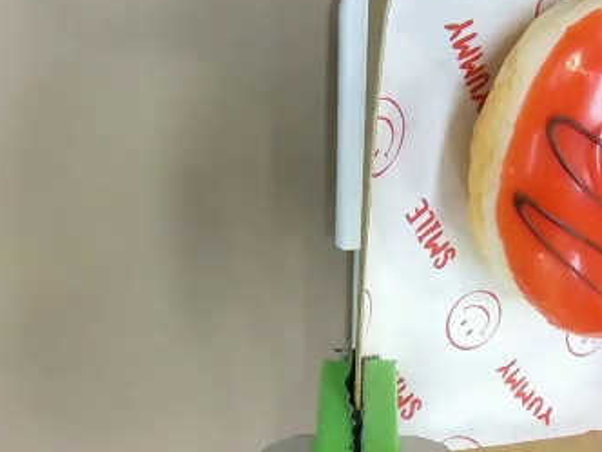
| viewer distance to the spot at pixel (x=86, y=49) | 350 millimeters |
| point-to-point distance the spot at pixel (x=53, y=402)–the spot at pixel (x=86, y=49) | 209 millimeters |
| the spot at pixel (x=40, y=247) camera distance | 359 millimeters |
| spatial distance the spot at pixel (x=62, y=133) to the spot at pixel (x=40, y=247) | 66 millimeters |
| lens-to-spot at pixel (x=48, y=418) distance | 374 millimeters |
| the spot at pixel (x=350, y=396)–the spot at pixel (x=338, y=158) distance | 285 millimeters |
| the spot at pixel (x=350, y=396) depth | 129 millimeters |
